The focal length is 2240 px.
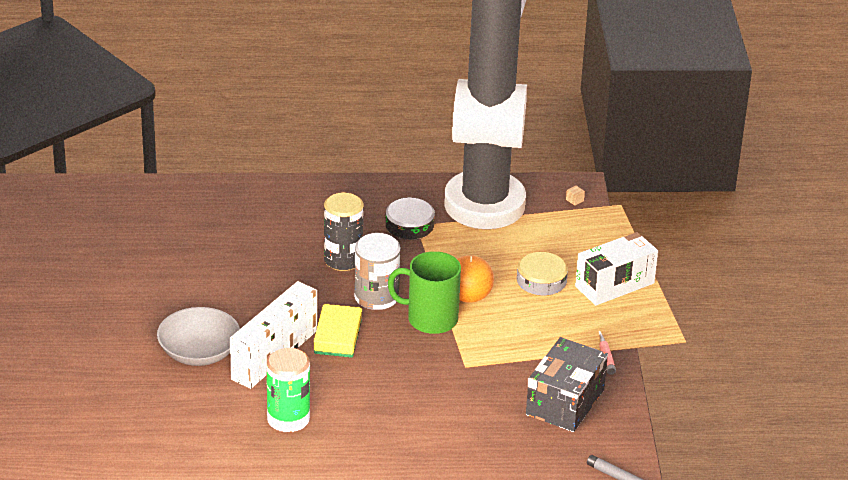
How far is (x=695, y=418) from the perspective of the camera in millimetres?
4761

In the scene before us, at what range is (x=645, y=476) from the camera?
11.211 ft

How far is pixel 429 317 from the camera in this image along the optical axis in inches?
143.88

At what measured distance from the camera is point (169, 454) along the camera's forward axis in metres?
3.42

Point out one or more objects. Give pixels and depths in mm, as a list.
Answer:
- bowl (197, 335): 3647 mm
- can (376, 270): 3666 mm

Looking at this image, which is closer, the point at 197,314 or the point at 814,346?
the point at 197,314

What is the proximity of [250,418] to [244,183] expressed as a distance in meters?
0.63

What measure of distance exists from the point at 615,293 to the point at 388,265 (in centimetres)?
39.2

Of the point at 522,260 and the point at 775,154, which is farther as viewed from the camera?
the point at 775,154

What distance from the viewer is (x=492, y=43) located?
372.6cm

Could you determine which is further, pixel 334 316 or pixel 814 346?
pixel 814 346

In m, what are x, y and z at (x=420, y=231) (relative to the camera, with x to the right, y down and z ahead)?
(-0.006, -0.015, 3.864)

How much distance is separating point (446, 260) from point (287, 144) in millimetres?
1912

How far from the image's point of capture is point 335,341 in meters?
3.61

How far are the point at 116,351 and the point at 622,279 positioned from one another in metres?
0.84

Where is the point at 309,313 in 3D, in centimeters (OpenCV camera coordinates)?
(-18.5, 11.9, 362.7)

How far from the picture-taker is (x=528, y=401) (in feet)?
11.49

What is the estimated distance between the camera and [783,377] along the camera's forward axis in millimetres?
4878
